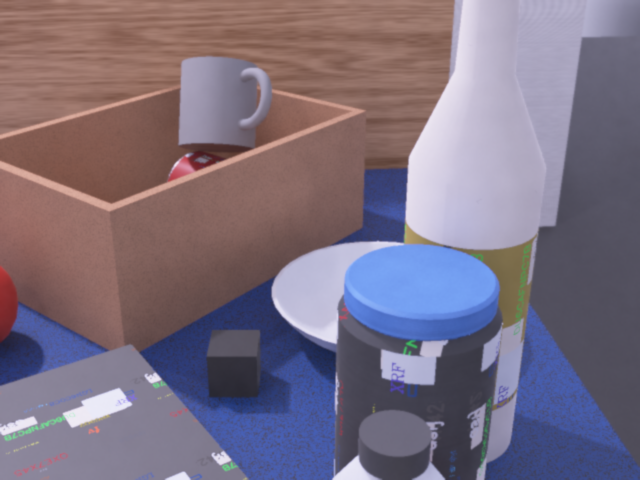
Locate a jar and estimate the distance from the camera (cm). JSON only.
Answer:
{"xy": [419, 351], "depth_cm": 39.2}

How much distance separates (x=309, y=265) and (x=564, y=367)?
0.716 ft

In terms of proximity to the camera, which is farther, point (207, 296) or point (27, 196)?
point (207, 296)

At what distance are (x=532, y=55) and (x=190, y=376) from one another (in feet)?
6.535

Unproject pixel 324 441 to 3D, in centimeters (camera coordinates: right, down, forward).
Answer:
(0.3, 13.0, 54.0)

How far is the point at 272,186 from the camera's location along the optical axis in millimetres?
704

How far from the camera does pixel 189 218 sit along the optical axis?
63.5 centimetres

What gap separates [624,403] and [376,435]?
1.608m

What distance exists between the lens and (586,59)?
4.585 metres

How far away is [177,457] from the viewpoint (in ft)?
1.600

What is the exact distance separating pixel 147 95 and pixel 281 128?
136 mm

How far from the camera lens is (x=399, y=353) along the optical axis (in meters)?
0.393

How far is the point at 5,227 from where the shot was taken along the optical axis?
0.670m

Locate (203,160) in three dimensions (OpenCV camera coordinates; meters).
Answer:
(-0.109, -0.074, 0.786)

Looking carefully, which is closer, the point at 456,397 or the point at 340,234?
the point at 456,397

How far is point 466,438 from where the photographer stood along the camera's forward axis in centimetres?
42.0

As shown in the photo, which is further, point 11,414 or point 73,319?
point 73,319

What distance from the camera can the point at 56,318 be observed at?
2.193 ft
